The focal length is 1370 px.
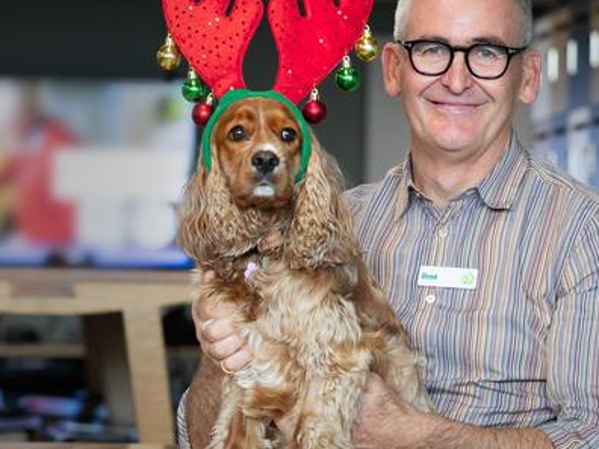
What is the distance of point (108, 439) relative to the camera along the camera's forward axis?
467 centimetres

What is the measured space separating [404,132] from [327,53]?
680cm

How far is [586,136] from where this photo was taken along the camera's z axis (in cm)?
683

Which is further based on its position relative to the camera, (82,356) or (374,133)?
(374,133)

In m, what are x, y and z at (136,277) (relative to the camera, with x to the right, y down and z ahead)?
(-0.48, 0.15, 3.98)

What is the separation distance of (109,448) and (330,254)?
1.58 feet

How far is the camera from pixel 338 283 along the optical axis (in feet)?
5.77

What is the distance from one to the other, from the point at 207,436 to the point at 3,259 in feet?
21.1

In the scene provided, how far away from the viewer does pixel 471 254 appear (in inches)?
77.7

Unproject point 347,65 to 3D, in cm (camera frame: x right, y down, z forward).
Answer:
(7, -22, 188)

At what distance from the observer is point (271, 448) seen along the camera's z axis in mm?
1730

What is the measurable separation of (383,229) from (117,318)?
286 cm

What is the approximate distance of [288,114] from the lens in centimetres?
174

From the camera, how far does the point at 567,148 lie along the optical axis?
7154mm

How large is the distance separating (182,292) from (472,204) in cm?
203

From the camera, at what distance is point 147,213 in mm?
8225

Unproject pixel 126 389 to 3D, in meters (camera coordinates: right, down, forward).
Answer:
(-0.62, 0.59, 4.90)

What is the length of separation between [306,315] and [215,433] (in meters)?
0.21

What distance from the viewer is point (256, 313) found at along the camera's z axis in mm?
1727

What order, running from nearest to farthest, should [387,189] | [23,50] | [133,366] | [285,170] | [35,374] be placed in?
[285,170], [387,189], [133,366], [35,374], [23,50]

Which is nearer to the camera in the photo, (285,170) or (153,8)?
(285,170)

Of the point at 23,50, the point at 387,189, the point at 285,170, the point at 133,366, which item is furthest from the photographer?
the point at 23,50
